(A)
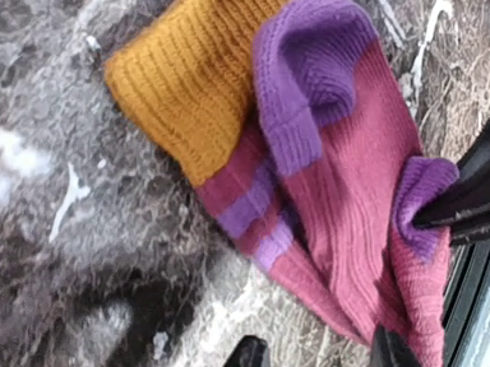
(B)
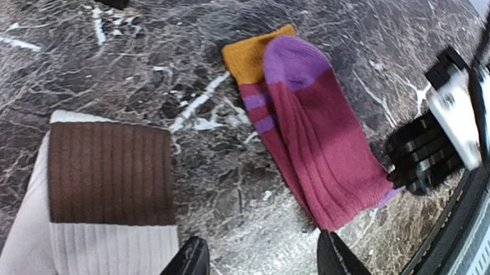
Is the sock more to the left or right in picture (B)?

Right.

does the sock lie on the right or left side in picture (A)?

Right.

